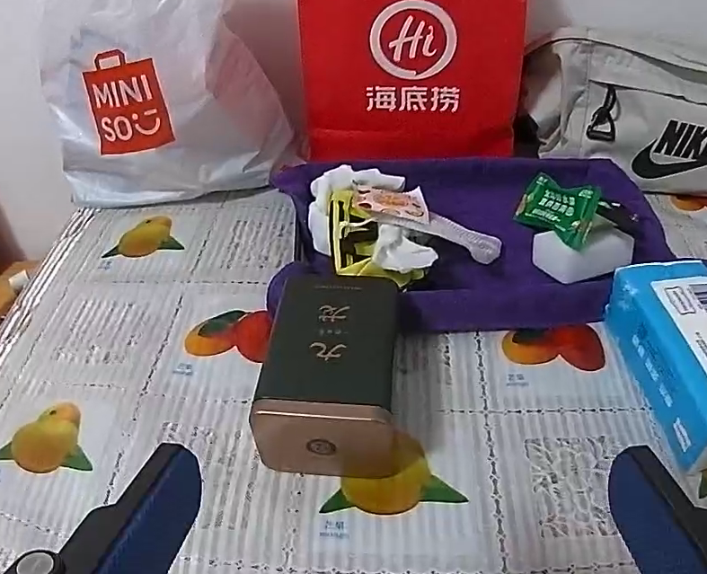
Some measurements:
Operator: What's the distance from my viewpoint to the point at (266, 569)? (Unit: mm)
Robot: 282
Operator: What's the distance from my viewpoint to the point at (322, 205)? (Unit: mm)
Robot: 476
Operator: What's the distance from my viewpoint to the point at (432, 40)? (Unit: mm)
Robot: 505
Operator: What's the distance from my viewpoint to the point at (468, 14)? (Unit: mm)
Robot: 486
Operator: What's the distance from my viewpoint to the point at (646, 390)? (Unit: mm)
Robot: 358
